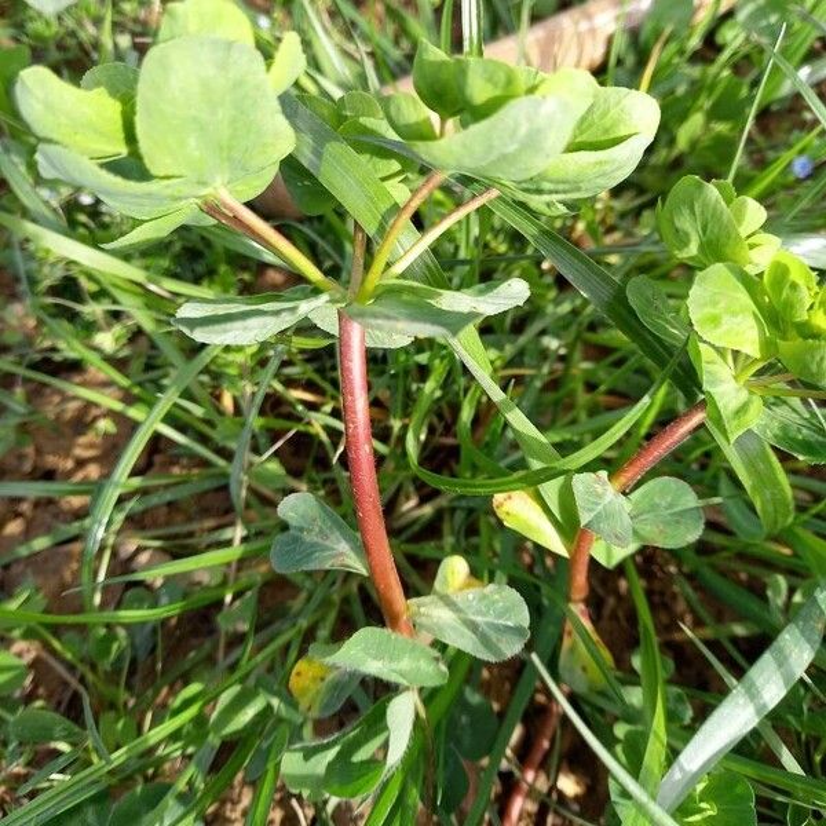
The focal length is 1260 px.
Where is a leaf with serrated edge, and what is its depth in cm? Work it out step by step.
Location: (384, 658)
Opposite edges: (310, 646), (446, 669)
Apparent size = sqrt((446 - 310)**2 + (669 - 646)**2) = 138 px
Real size ~ 2.4 cm
Distance from the camera = focal length * real size / apparent size = 1260 * 2.4 / 138 = 21.9 cm
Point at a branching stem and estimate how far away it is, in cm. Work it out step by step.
Location: (366, 460)
Opposite edges: (355, 231), (391, 628)
Apparent size = sqrt((391 - 355)**2 + (628 - 231)**2) = 399 px
Real size ~ 6.7 cm
Distance from the camera = focal length * real size / apparent size = 1260 * 6.7 / 399 = 21.2 cm
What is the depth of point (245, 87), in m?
0.166
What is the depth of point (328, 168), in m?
0.207
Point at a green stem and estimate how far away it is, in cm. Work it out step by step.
Location: (628, 482)
Opposite edges: (569, 600), (700, 402)
Apparent size = sqrt((700 - 569)**2 + (600 - 402)**2) = 237 px
Real size ~ 4.2 cm
Distance from the camera = focal length * real size / apparent size = 1260 * 4.2 / 237 = 22.3 cm
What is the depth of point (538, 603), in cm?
28.1
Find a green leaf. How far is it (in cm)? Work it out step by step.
Location: (435, 307)
Opposite edges: (347, 314), (527, 296)
Apparent size = sqrt((527 - 347)**2 + (314 - 296)**2) = 181 px
Real size ~ 2.7 cm
Distance from the camera = focal length * real size / apparent size = 1260 * 2.7 / 181 = 18.8 cm
